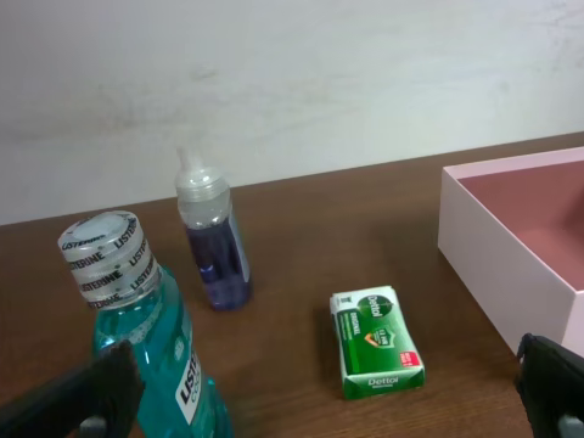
Operator: Which side of the teal mouthwash bottle at (128, 286), left or right, should a spoon go if it must sit between the teal mouthwash bottle at (128, 286) and the green packet at (382, 366) in the picture?
Robot: right
Operator: If a fog effect that thickens with distance were added to this image, which of the teal mouthwash bottle at (128, 286) or the green packet at (382, 366) would stay more clearly visible?
Robot: the teal mouthwash bottle
Operator: If the two objects were actually the same size, which would look bigger in the image, the green packet at (382, 366) or the teal mouthwash bottle at (128, 286)?
Robot: the teal mouthwash bottle
Operator: A curtain drawn across the picture starting from the right side would cover which first, the green packet at (382, 366) or the teal mouthwash bottle at (128, 286)?
Robot: the green packet
